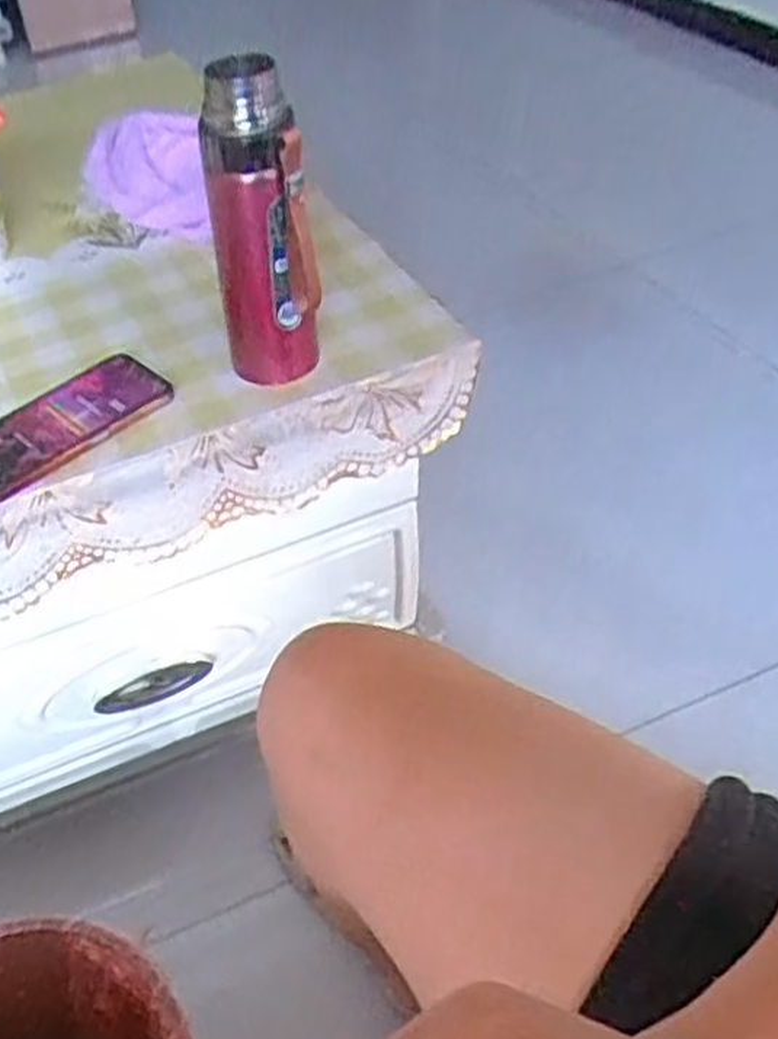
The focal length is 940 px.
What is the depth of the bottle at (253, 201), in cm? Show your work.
Edges: (236, 53), (283, 385)
True size ≈ 22.8 cm
Size in the image = √((283 − 236)² + (385 − 53)²) = 335 px
Distance = focal length × true size / size in the image = 940 × 22.8 / 335 = 64.0 cm
